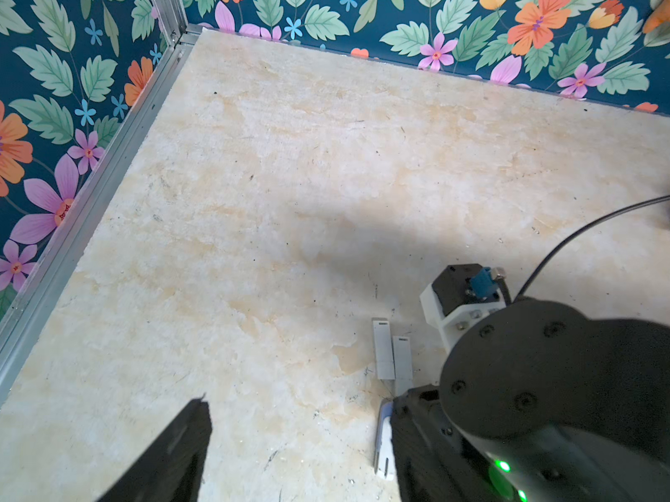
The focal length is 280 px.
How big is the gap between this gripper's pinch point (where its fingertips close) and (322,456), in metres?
0.207

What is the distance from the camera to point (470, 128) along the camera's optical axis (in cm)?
46.3

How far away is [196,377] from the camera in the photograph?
26.6 cm

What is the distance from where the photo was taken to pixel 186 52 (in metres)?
0.461

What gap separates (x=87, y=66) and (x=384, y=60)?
17.71 inches

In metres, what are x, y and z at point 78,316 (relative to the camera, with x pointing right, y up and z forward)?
(-0.271, -0.065, 0.269)

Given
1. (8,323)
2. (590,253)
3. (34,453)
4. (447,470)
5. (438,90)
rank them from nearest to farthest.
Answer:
(447,470) → (34,453) → (8,323) → (590,253) → (438,90)

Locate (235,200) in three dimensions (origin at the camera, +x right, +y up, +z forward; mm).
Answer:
(-129, 60, 348)

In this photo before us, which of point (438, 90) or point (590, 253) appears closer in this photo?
point (590, 253)

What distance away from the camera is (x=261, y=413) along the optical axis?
0.865ft

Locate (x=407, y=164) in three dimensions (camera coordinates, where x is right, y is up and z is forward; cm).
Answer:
(10.0, 11.6, 41.3)

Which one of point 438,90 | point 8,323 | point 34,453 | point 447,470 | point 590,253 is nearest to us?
point 447,470

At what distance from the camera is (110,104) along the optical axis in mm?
385

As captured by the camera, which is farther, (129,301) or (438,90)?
(438,90)

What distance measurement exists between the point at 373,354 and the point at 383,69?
0.442 meters

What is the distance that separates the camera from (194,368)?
0.268 metres

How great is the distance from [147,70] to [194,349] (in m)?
0.446

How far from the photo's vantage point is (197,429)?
0.265ft

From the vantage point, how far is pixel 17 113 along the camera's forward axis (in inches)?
10.76

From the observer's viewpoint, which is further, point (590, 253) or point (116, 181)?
point (590, 253)

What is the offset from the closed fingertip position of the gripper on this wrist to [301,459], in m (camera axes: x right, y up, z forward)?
(-0.022, -0.128, 0.160)

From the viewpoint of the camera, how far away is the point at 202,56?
0.450 meters

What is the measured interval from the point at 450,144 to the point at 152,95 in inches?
18.63

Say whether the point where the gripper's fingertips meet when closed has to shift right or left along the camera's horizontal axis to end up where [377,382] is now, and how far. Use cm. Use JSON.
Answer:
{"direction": "right", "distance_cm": 5.1}

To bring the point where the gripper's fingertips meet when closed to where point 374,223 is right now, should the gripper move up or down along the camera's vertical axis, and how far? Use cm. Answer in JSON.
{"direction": "up", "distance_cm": 8.4}

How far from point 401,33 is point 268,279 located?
0.431 meters

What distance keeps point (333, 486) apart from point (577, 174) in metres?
0.506
